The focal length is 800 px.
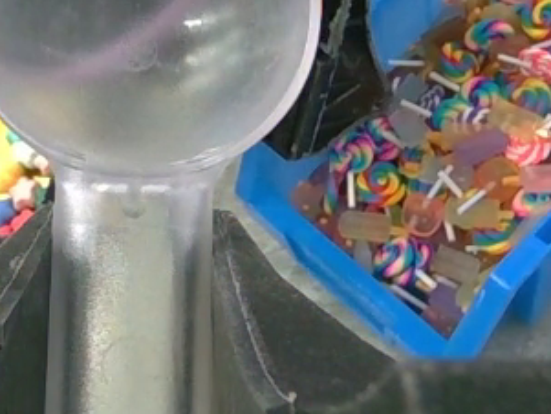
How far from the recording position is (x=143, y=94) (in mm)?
118

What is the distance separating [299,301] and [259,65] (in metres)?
0.04

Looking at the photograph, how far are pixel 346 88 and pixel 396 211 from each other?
9.9 centimetres

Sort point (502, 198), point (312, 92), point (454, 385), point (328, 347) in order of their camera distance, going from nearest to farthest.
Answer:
point (454, 385)
point (328, 347)
point (312, 92)
point (502, 198)

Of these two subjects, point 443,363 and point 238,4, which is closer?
point 443,363

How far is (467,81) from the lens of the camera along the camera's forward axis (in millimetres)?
444

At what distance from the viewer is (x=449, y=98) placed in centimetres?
44.7

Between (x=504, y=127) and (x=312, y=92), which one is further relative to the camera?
(x=504, y=127)

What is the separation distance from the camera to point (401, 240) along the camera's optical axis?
0.43 meters

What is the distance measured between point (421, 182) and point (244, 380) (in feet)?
1.21

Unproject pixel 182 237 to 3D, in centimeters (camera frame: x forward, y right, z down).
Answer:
(12.1, -1.4, 0.4)

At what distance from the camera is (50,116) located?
11.6cm

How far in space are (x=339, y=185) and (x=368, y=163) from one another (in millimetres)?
20

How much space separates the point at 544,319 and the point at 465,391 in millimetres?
432

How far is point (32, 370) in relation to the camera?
104 mm

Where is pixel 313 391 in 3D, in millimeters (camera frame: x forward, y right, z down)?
(40, 2, 9)

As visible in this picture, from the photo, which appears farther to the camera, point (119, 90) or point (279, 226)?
point (279, 226)

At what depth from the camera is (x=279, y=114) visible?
0.13 metres

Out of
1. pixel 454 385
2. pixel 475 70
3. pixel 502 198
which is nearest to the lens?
pixel 454 385

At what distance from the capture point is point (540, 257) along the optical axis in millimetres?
343

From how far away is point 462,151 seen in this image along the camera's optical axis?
427 mm

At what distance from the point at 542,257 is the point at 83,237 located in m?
0.26

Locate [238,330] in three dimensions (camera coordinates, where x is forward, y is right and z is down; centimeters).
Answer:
(9.0, -0.4, 1.3)
